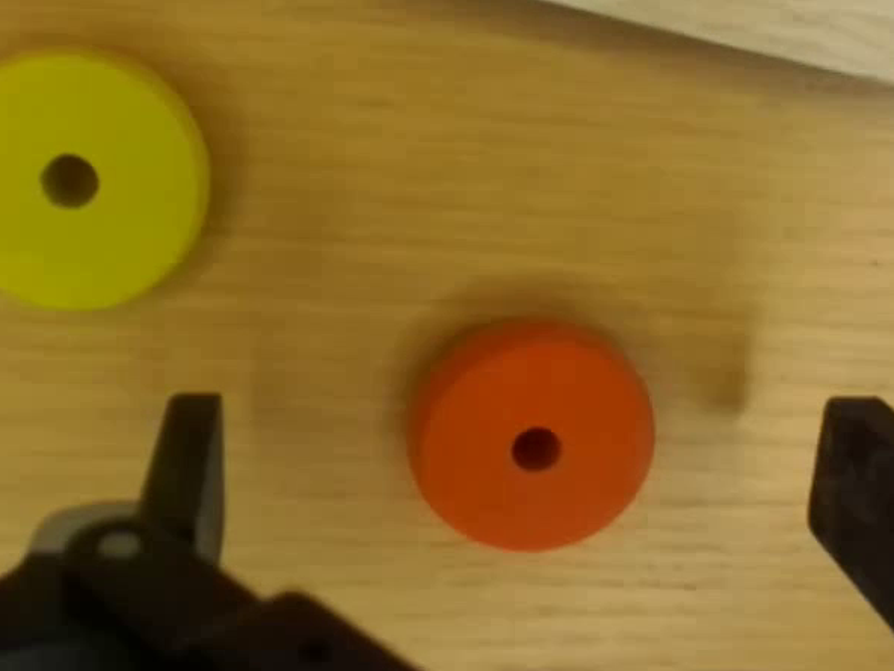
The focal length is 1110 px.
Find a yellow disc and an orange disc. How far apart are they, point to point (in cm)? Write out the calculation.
Yellow disc: at (71, 163), depth: about 15.5 cm
Orange disc: at (533, 405), depth: about 16.4 cm
Offset across the image: about 7.5 cm
Depth offset = 16.4 - 15.5 = 0.9 cm
Distance = sqrt(offset across the image^2 + depth offset^2) = sqrt(7.5^2 + 0.9^2) = 7.6 cm
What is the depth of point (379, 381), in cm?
17.4
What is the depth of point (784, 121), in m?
0.163
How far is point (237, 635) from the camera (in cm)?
9.3
